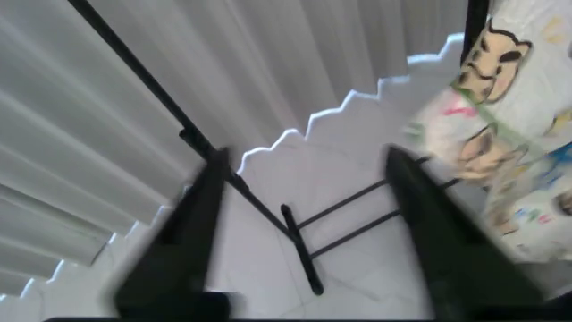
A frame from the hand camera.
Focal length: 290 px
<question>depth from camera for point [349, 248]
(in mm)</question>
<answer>1090 mm</answer>
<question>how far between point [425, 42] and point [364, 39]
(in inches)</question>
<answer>14.8 in</answer>
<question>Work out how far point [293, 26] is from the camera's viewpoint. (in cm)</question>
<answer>114.6 cm</answer>
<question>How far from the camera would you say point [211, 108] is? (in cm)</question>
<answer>128.4 cm</answer>
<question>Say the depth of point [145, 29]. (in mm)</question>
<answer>978 mm</answer>
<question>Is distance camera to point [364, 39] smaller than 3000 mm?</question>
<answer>yes</answer>
